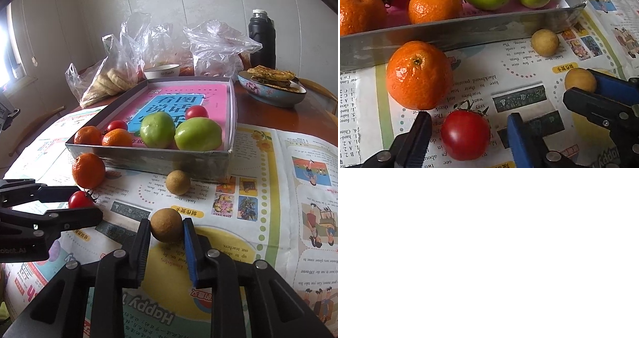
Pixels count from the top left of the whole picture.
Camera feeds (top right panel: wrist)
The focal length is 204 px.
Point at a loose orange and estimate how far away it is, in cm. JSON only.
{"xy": [419, 75], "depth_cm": 10.3}
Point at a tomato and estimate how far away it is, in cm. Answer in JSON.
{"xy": [465, 134], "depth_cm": 10.3}
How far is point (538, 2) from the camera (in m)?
0.171
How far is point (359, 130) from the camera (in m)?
0.114
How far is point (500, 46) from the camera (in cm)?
17.1
